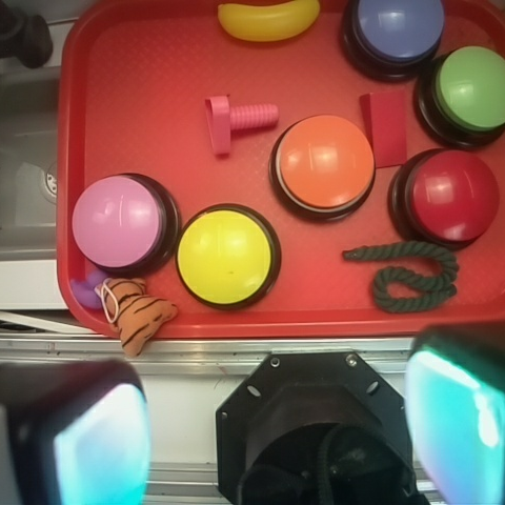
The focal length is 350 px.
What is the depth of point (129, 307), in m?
0.261
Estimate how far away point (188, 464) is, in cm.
28.3
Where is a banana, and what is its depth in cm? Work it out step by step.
Location: (280, 21)
Edge pixels: (220, 23), (315, 19)
Size in pixels = √((315 − 220)² + (23 − 19)²) = 95 px
True size ≈ 8.1 cm
Depth = focal length × true size / size in pixels = 350 × 8.1 / 95 = 29.8 cm
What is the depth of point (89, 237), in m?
0.259
